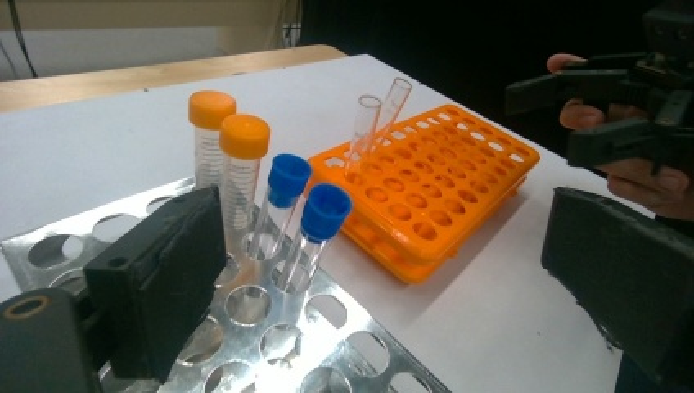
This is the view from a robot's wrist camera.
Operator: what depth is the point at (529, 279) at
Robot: approx. 30.2 centimeters
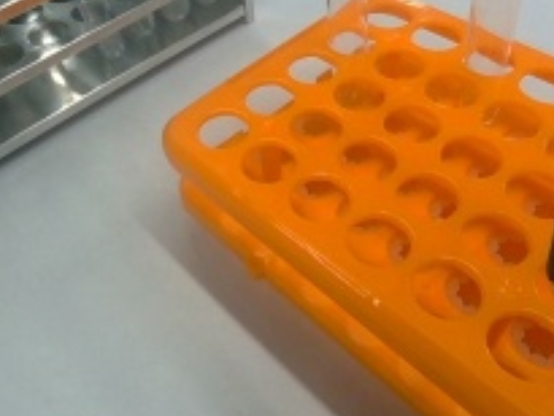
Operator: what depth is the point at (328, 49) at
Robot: approx. 22.7 centimeters
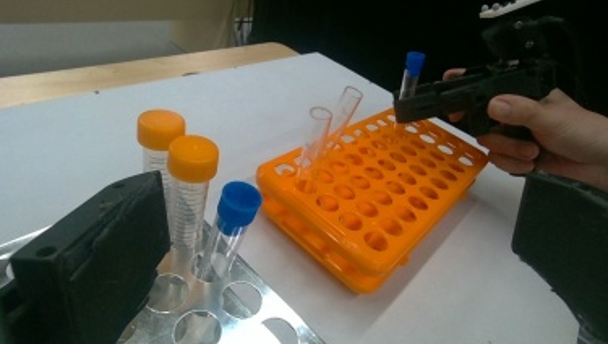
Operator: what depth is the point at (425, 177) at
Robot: approx. 32.2 centimeters
